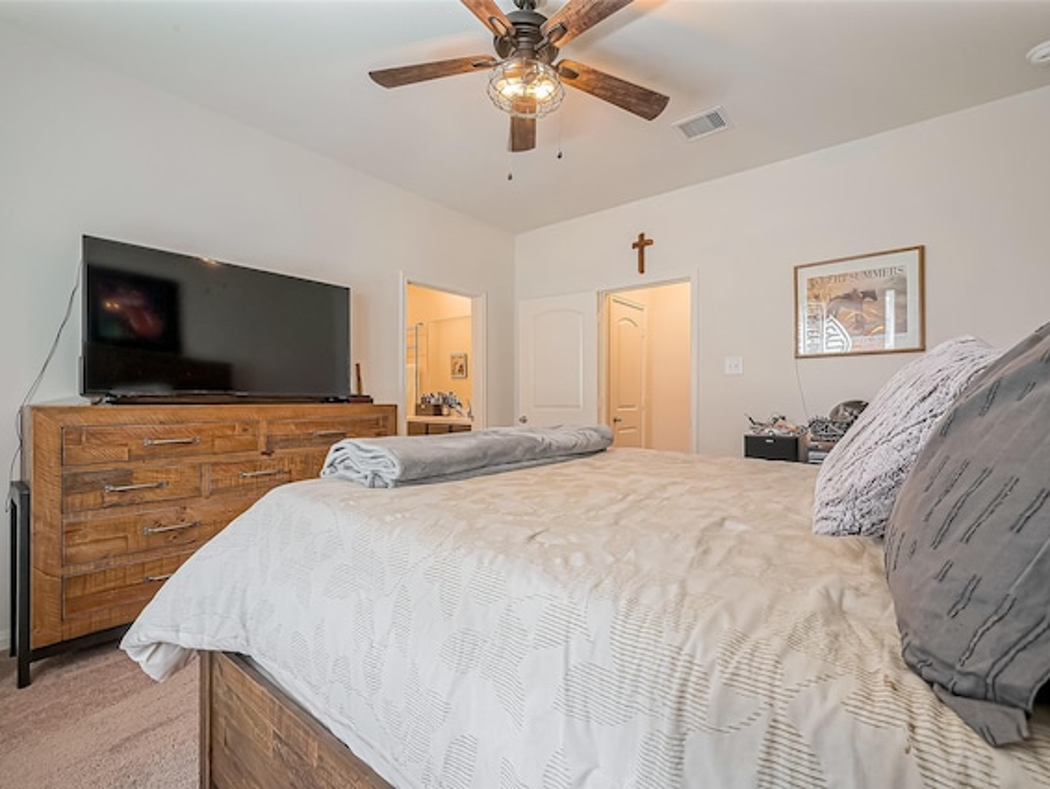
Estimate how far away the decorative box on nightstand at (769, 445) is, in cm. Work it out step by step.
Opposite edges: (743, 446), (801, 448)
Real span ≈ 35.3 cm
Apparent span = √((801 - 743)² + (448 - 446)²) = 58 px
Focal length ≈ 490 px
Depth = focal length × real span / apparent span = 490 × 35.3 / 58 = 298.2 cm
